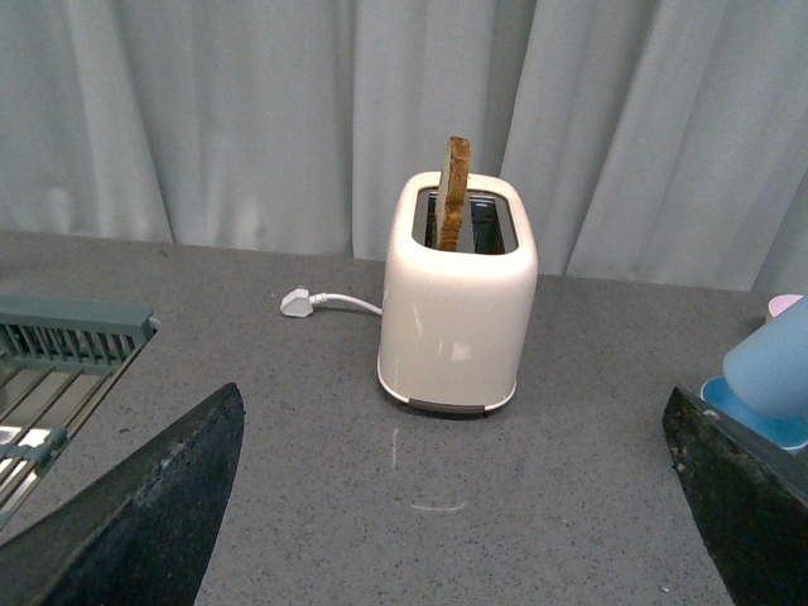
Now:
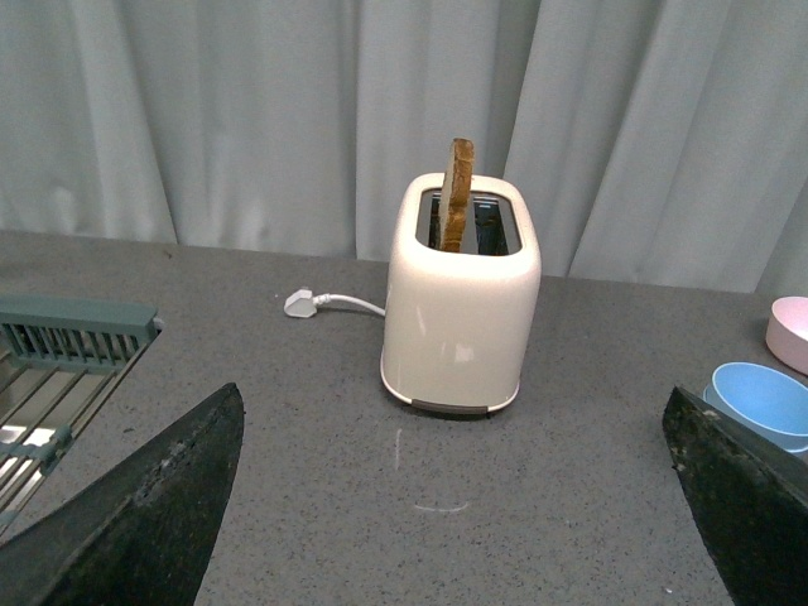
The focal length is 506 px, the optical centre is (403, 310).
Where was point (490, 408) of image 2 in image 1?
[487, 407]
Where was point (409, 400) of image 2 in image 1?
[406, 400]
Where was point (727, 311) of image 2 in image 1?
[724, 309]
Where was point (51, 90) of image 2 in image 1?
[45, 88]
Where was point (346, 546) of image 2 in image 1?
[343, 546]
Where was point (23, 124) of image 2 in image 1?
[17, 123]
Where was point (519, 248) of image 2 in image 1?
[516, 246]
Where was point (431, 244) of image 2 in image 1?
[427, 243]
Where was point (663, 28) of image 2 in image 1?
[659, 26]
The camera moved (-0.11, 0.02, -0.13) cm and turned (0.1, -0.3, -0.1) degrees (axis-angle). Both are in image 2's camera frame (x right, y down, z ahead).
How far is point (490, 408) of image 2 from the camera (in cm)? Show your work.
Match in image 1: (487, 407)
Lens distortion: small
With the camera's turn undone = (487, 407) rotated by (-0.1, 0.3, 0.1) degrees = (490, 408)
Parallax in x = 490 - 490 = 0 px, too small to triangulate
Depth ≈ 47.0 cm
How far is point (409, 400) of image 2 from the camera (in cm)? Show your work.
Match in image 1: (406, 400)
Lens distortion: small
With the camera's turn undone = (406, 400) rotated by (-0.1, 0.3, 0.1) degrees = (408, 401)
Parallax in x = 408 - 409 = -1 px, too small to triangulate
Depth ≈ 47.0 cm
